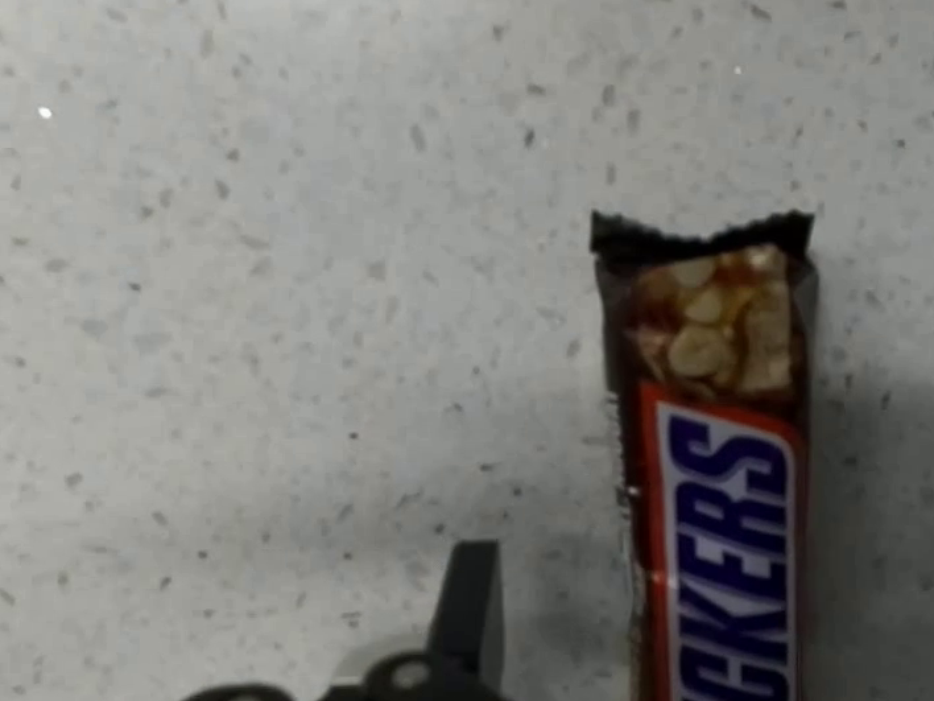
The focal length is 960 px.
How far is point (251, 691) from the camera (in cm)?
11.0
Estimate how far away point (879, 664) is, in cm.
17.7
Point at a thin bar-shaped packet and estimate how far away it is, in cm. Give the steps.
Position in the image: (707, 299)
Edges: (619, 503), (807, 502)
Size in the image = √((807 − 619)² + (503 − 502)²) = 188 px
Physical size ≈ 2.9 cm
Distance from the camera = focal length × physical size ÷ size in the image = 960 × 2.9 ÷ 188 = 14.8 cm
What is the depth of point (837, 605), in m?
0.174
